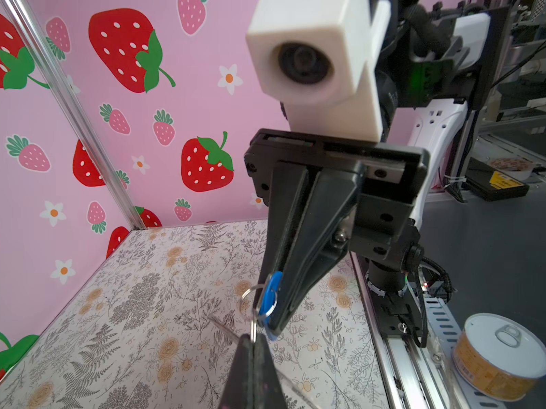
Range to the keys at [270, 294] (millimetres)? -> 105 mm
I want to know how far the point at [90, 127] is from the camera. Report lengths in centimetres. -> 65.9 cm
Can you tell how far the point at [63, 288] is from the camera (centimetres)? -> 55.9 cm
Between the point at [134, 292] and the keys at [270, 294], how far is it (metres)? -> 0.582 m
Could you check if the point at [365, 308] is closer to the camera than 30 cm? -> no
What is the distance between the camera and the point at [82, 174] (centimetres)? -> 65.2 cm
